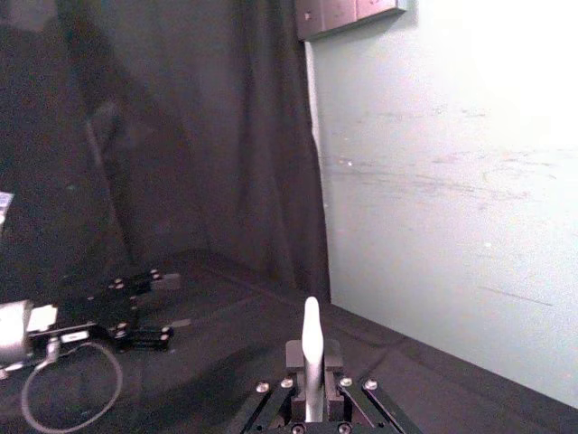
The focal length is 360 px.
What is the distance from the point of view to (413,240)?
2.574 ft

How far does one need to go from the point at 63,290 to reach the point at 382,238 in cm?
71.8

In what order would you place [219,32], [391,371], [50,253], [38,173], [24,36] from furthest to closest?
1. [219,32]
2. [50,253]
3. [38,173]
4. [24,36]
5. [391,371]

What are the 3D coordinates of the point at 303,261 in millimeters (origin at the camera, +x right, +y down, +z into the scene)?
(42, 120, 968)

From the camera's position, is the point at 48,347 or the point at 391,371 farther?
the point at 391,371

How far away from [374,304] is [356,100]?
0.504 m

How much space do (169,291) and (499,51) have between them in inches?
28.32

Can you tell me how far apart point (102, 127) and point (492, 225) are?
796 millimetres

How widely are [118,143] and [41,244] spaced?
26.1 centimetres

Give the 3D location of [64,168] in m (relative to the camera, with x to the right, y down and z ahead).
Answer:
(-0.454, -0.099, 0.716)

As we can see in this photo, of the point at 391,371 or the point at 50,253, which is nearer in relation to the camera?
the point at 391,371

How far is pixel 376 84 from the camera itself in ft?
2.491

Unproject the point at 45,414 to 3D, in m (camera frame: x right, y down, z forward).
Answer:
(-0.281, 0.228, 0.408)

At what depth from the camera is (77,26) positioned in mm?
670

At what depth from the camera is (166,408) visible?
0.403 metres

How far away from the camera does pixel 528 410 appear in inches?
13.57

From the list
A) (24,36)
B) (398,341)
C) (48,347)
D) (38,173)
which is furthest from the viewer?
(38,173)

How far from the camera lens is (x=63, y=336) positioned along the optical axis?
0.354 meters

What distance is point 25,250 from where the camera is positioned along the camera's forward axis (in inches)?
28.05

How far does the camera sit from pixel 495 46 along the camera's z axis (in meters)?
0.581

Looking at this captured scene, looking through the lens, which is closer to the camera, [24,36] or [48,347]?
[48,347]

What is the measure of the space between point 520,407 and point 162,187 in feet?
2.496

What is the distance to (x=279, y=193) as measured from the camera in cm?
93.1
